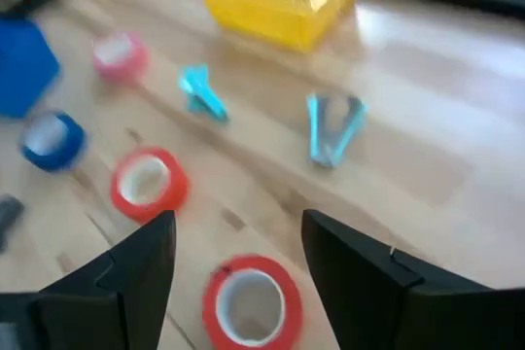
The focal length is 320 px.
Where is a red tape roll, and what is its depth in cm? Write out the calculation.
Position in the image: (249, 268)
Edge pixels: (203, 302), (300, 302)
Size in pixels = 300 - 203 = 97 px
Actual size ≈ 6.4 cm
Distance = focal length · actual size / size in pixels = 320 · 6.4 / 97 = 21.1 cm
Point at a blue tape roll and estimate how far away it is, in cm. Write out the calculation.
Position in the image: (54, 136)
Edge pixels: (37, 166), (69, 118)
Size in pixels = √((69 - 37)² + (166 - 118)²) = 58 px
Actual size ≈ 5.8 cm
Distance = focal length · actual size / size in pixels = 320 · 5.8 / 58 = 32.0 cm
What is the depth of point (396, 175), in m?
0.228
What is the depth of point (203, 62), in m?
0.342
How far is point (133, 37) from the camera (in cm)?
36.1
